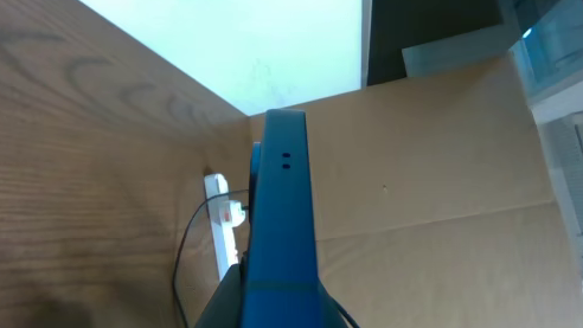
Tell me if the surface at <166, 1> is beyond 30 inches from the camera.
No
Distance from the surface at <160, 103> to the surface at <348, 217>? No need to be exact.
It comes to 26 inches.
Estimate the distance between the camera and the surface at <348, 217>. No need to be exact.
Depth: 44 inches.
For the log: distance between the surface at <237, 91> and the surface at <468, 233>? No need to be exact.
Approximately 28 inches.
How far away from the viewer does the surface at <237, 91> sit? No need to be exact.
Roughly 37 inches.
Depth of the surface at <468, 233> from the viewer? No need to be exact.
It's 41 inches away.
